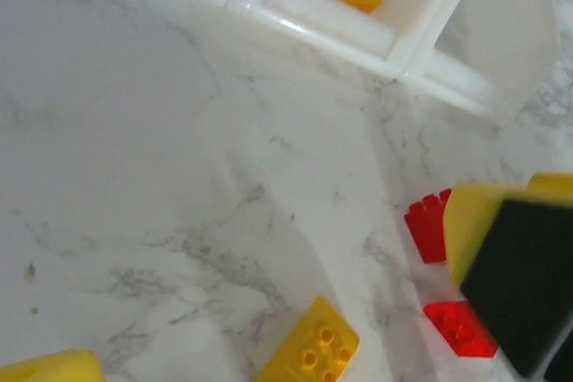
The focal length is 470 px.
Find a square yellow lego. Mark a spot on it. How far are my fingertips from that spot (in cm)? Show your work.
Where the fingertips would meet: at (338, 377), depth ≈ 9.5 cm
Square yellow lego: at (302, 374), depth ≈ 24.2 cm
Forward = object depth − fingertip depth = 24.2 − 9.5 = 14.7 cm
Right of the fingertips ≈ -1.7 cm
Down from the fingertips ≈ 4.4 cm
Straight-line distance = √(forward² + right² + down²) = √(14.7² + (-1.7)² + 4.4²) = 15.4 cm
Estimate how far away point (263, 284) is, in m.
0.261
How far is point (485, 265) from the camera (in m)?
0.145
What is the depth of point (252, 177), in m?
0.269
